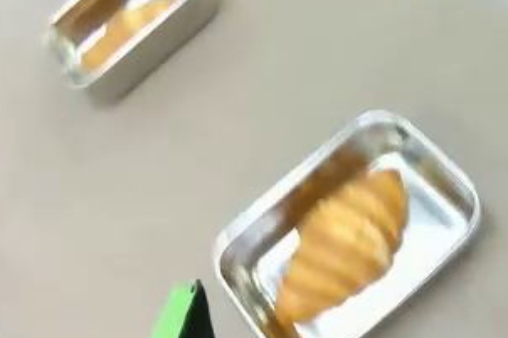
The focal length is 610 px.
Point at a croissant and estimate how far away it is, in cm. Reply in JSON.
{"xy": [350, 234], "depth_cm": 43.3}
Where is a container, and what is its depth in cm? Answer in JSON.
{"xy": [253, 249], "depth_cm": 49.1}
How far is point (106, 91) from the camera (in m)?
0.642
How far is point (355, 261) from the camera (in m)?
0.428
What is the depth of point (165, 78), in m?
0.643
